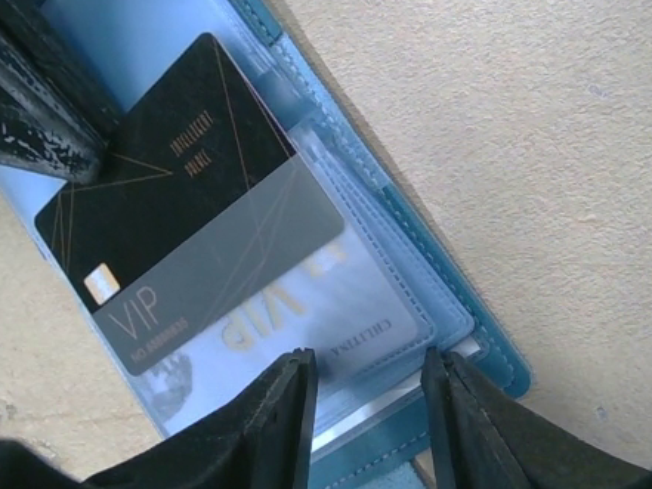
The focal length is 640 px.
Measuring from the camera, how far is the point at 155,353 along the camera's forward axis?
0.584 ft

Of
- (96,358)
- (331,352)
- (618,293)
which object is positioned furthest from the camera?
(96,358)

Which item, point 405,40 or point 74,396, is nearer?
point 405,40

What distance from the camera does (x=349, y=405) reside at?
0.16 metres

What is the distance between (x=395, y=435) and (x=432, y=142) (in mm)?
72

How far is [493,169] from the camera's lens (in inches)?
5.55

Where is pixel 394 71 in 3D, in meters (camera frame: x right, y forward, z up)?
(0.016, 0.146, 0.040)

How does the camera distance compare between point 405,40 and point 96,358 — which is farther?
point 96,358

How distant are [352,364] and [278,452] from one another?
51 mm

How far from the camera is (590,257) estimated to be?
13.6 cm

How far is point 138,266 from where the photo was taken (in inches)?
6.79

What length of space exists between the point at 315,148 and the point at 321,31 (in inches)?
1.11

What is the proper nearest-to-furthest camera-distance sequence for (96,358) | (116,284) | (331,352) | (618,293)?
1. (618,293)
2. (331,352)
3. (116,284)
4. (96,358)

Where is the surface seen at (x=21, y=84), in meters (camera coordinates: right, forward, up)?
(-0.066, 0.143, 0.035)

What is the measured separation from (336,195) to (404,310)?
31mm

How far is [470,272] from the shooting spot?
14.8cm

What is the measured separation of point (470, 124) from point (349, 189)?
0.03m

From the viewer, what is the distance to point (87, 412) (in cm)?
21.2

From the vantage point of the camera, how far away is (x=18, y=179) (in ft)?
0.65

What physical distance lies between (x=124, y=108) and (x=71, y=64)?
0.02 meters

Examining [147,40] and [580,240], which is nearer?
[580,240]

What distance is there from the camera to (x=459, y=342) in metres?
0.15

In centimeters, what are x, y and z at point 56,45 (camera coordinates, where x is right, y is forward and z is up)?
(-6.3, 15.4, 4.7)
